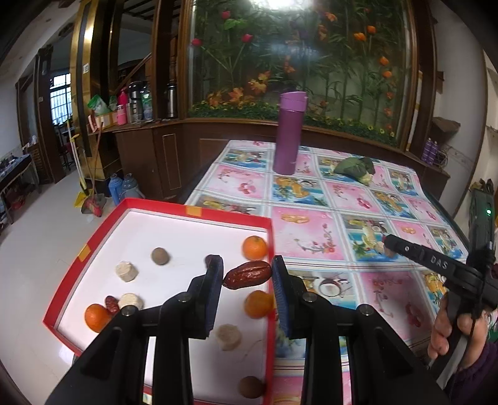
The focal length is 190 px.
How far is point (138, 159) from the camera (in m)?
1.356
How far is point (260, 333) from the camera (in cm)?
17.5
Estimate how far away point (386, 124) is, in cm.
111.7
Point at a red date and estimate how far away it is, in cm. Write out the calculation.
Position in the image: (248, 275)
Opposite edges: (244, 263), (249, 287)
Apparent size = √((249 − 244)² + (287 − 263)²) = 25 px
Physical size ≈ 1.5 cm
Distance = focal length × physical size / apparent size = 190 × 1.5 / 25 = 11.4 cm
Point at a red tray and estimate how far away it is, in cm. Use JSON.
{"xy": [156, 206], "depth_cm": 29.9}
